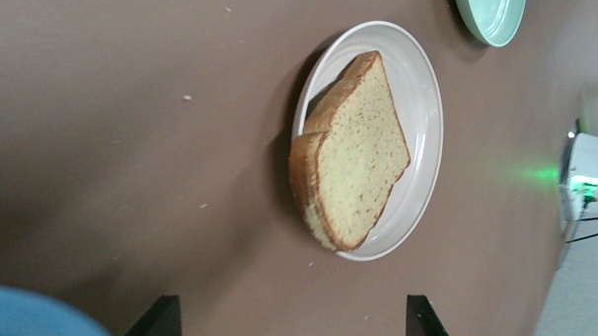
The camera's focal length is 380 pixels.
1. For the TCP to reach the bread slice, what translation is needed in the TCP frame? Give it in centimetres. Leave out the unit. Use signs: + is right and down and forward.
(3.2, -5.4, 11.3)
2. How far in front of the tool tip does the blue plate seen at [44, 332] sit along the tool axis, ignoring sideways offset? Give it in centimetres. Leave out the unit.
0.6
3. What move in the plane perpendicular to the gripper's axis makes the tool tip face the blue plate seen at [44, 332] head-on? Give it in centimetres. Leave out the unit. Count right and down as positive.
(-11.4, 1.7)
